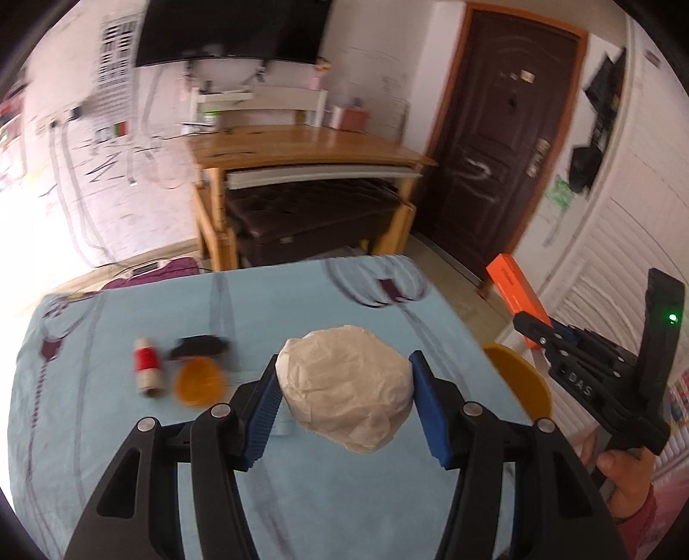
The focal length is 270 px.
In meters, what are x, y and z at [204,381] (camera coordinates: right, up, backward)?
(-0.109, -0.068, -0.175)

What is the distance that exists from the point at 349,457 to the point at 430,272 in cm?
170.2

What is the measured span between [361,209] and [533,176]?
1.099 m

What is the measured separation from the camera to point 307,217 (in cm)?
100.5

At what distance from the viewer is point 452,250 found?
1.855 meters

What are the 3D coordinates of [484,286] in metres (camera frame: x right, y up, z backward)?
(0.951, 0.044, -1.641)

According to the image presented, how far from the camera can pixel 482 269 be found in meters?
1.685

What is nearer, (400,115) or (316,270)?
(316,270)

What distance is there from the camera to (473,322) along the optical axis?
1.460m

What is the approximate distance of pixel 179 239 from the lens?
131.7 cm

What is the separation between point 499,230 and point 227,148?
1.605m

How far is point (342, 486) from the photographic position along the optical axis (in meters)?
0.156

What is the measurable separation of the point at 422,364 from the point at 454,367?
18.8cm

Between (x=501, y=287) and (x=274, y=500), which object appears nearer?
(x=274, y=500)

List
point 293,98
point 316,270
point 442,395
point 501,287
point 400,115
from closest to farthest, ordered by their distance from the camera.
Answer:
point 442,395 < point 501,287 < point 316,270 < point 293,98 < point 400,115

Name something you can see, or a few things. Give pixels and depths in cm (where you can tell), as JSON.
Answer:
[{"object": "crumpled white paper ball", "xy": [346, 392], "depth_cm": 9.2}, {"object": "light blue tablecloth", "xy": [107, 430]}, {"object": "shallow round orange plastic bowl", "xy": [200, 381], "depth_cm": 17.5}]

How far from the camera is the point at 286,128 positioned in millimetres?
1170

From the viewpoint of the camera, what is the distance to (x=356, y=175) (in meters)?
1.002
